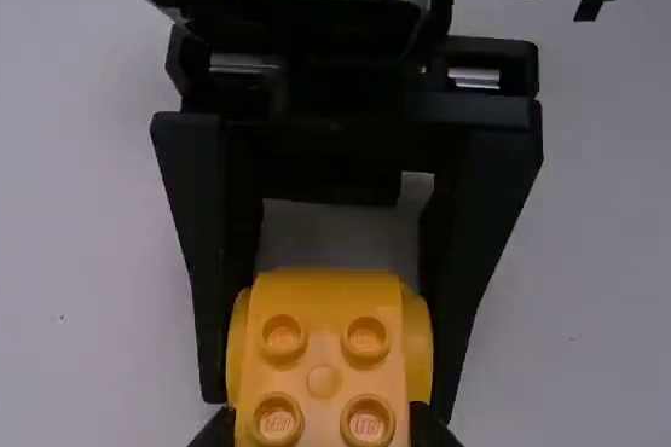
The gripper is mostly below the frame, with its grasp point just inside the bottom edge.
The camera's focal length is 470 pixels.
the yellow block seen at column 330, row 347 gripper-relative location (centimeters)	0.1 to the right / 1.7 up / 0.5 forward
